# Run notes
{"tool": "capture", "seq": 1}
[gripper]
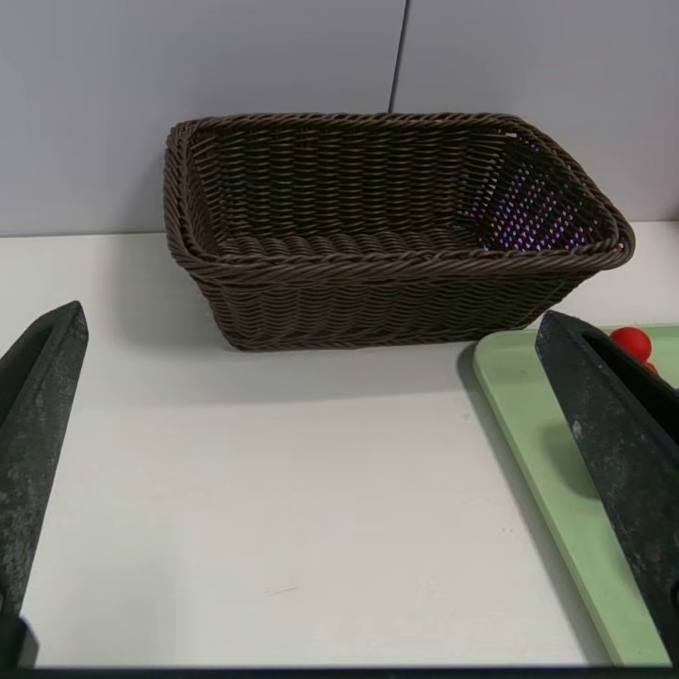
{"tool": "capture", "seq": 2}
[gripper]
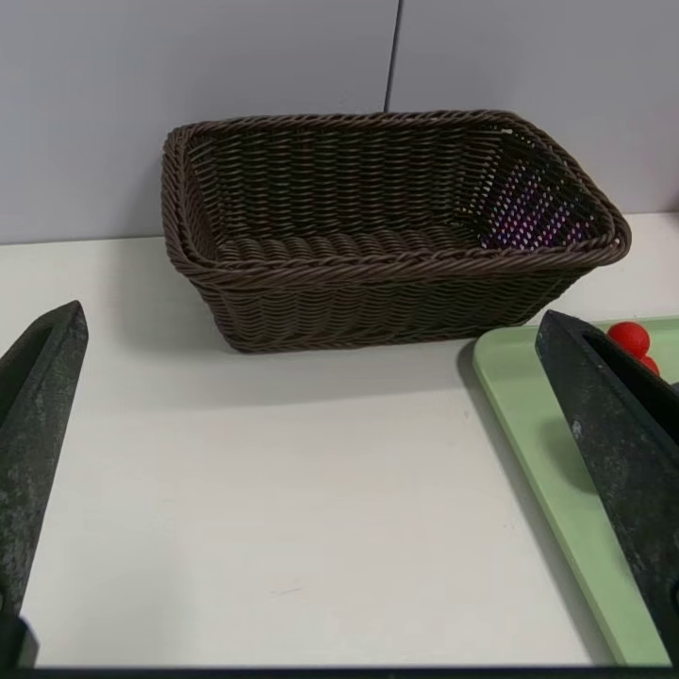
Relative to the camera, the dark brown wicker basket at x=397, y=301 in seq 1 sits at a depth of 39.4 cm.
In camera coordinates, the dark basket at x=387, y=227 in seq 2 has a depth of 54.1 cm.
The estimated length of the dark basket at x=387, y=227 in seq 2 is 29.5 cm.
